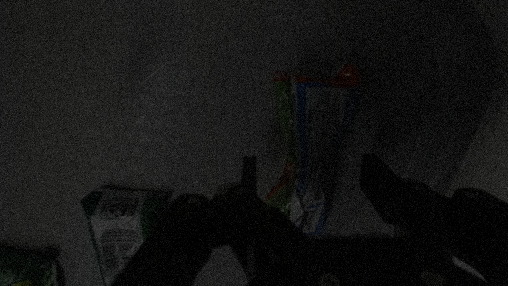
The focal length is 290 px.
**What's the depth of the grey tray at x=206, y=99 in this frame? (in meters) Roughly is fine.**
0.18

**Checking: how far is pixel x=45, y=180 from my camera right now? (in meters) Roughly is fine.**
0.21

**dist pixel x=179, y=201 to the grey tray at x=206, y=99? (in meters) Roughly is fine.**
0.08

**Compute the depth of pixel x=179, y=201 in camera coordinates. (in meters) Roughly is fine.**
0.11

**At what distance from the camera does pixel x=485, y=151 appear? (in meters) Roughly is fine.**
0.19

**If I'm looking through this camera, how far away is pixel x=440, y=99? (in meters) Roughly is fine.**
0.17

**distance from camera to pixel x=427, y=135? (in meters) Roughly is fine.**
0.18

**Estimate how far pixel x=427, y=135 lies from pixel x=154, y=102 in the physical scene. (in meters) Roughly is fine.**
0.17

